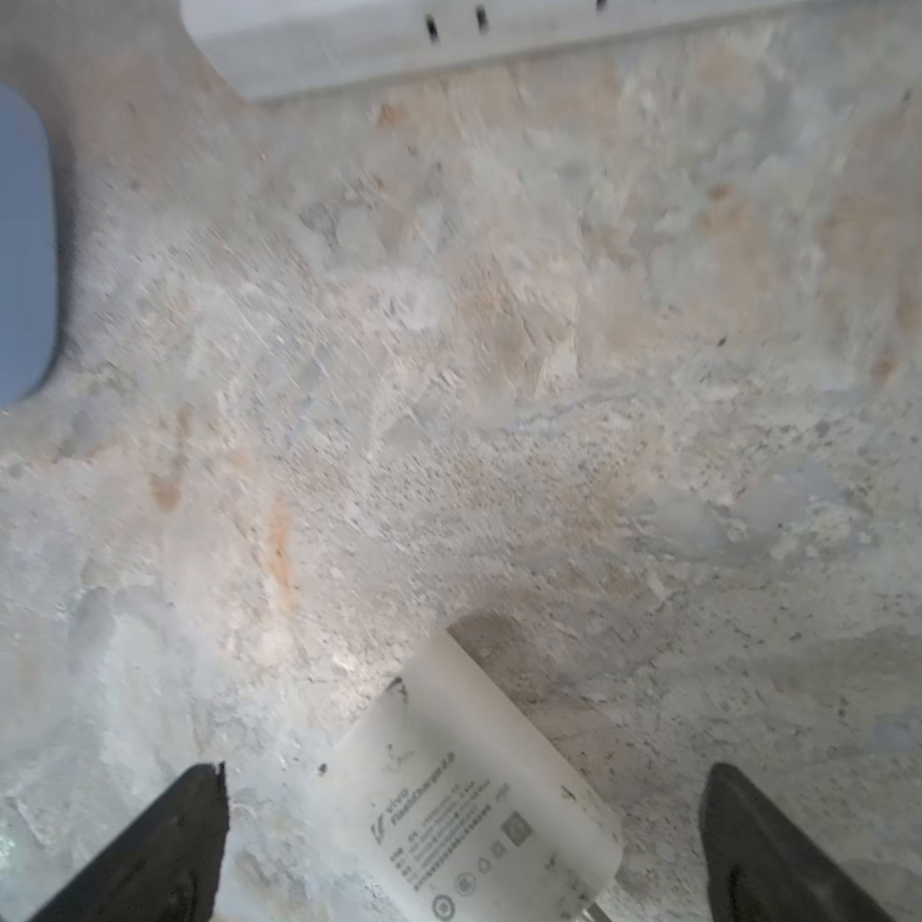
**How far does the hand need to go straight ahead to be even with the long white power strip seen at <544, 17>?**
11.9 cm

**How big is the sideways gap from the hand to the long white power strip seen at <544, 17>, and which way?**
2.2 cm to the right

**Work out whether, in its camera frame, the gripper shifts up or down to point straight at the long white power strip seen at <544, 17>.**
up

